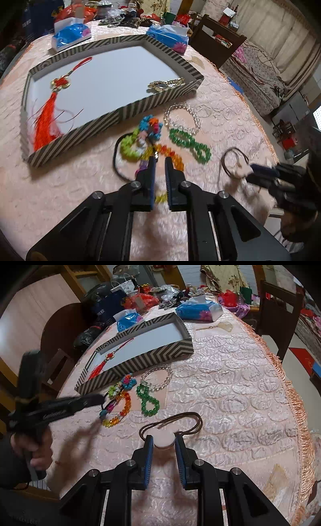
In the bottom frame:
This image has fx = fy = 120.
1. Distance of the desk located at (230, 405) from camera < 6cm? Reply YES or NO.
NO
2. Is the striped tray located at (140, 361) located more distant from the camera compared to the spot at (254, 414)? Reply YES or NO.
YES
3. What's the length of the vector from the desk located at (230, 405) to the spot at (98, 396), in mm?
Approximately 206mm
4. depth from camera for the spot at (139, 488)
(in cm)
Approximately 6.6cm
